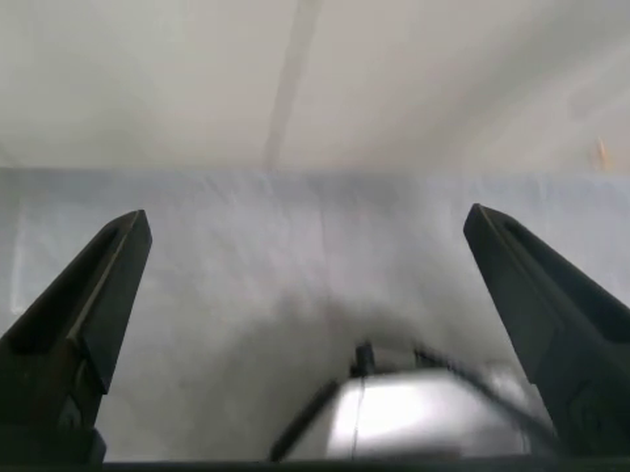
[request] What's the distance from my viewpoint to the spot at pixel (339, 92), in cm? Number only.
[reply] 50.7
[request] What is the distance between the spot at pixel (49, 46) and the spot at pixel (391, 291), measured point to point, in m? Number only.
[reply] 0.656
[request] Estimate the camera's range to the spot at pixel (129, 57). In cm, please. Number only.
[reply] 41.1
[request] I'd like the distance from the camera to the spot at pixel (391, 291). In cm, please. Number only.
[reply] 82.4
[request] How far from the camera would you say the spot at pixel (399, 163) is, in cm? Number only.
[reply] 71.6
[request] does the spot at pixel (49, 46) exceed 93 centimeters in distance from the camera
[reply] nope
